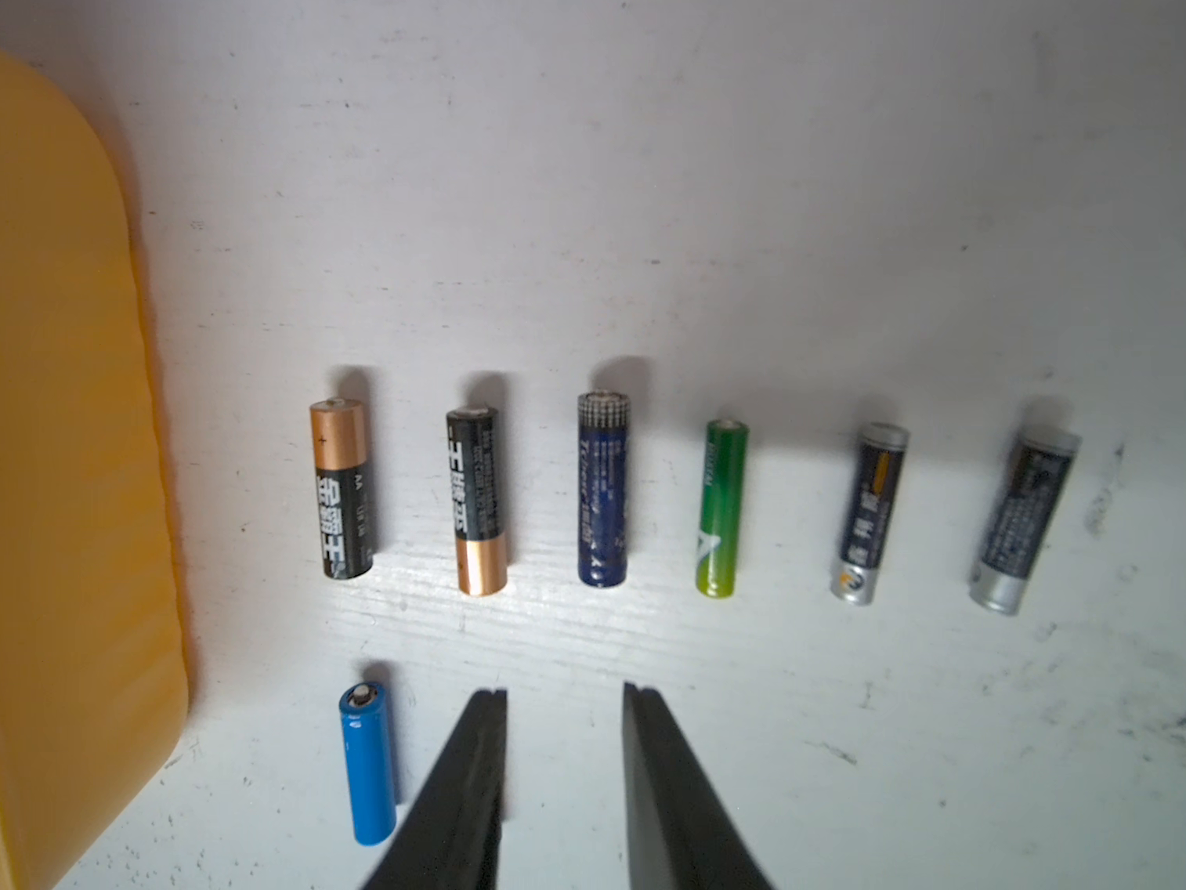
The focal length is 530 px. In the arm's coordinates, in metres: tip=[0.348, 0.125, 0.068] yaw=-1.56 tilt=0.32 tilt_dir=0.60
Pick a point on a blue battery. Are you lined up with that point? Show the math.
Blue battery: pixel (361, 705)
Spot straight below the gripper: (590, 587)
Offset right in the image ~ -0.071 m
Offset up in the image ~ -0.046 m
Image right, in the arm's axes = (cos(yaw), sin(yaw)) = (cos(-1.56), sin(-1.56)) = (0.011, -1.000)
Image up, in the arm's axes = (-sin(yaw), cos(yaw)) = (1.000, 0.011)
Move = offset right * image right + offset up * image up = -0.071 * (0.011, -1.000) + (-0.046) * (1.000, 0.011) = (-0.047, 0.070) m
Target = tip + move = (0.348, 0.125) + (-0.047, 0.070) = (0.301, 0.195) m
Distance to move = sqrt((-0.047)**2 + 0.070**2) = 0.084 m
Lined up (within 0.02 m)? 0.084 >= 0.02, so no
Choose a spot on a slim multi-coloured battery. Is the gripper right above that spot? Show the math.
Slim multi-coloured battery: pixel (1045, 447)
Spot straight below the gripper: (590, 587)
Offset right in the image ~ 0.100 m
Offset up in the image ~ 0.040 m
Image right, in the arm's axes = (cos(yaw), sin(yaw)) = (cos(-1.56), sin(-1.56)) = (0.011, -1.000)
Image up, in the arm's axes = (-sin(yaw), cos(yaw)) = (1.000, 0.011)
Move = offset right * image right + offset up * image up = 0.100 * (0.011, -1.000) + 0.040 * (1.000, 0.011) = (0.041, -0.100) m
Target = tip + move = (0.348, 0.125) + (0.041, -0.100) = (0.389, 0.025) m
Distance to move = sqrt(0.041**2 + (-0.100)**2) = 0.108 m
Lined up (within 0.02 m)? 0.108 >= 0.02, so no
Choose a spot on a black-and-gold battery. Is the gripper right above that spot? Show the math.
Black-and-gold battery: pixel (340, 417)
Spot straight below the gripper: (590, 587)
Offset right in the image ~ -0.069 m
Offset up in the image ~ 0.040 m
Image right, in the arm's axes = (cos(yaw), sin(yaw)) = (cos(-1.56), sin(-1.56)) = (0.011, -1.000)
Image up, in the arm's axes = (-sin(yaw), cos(yaw)) = (1.000, 0.011)
Move = offset right * image right + offset up * image up = -0.069 * (0.011, -1.000) + 0.040 * (1.000, 0.011) = (0.039, 0.069) m
Target = tip + move = (0.348, 0.125) + (0.039, 0.069) = (0.387, 0.194) m
Distance to move = sqrt(0.039**2 + 0.069**2) = 0.079 m
Lined up (within 0.02 m)? 0.079 >= 0.02, so no
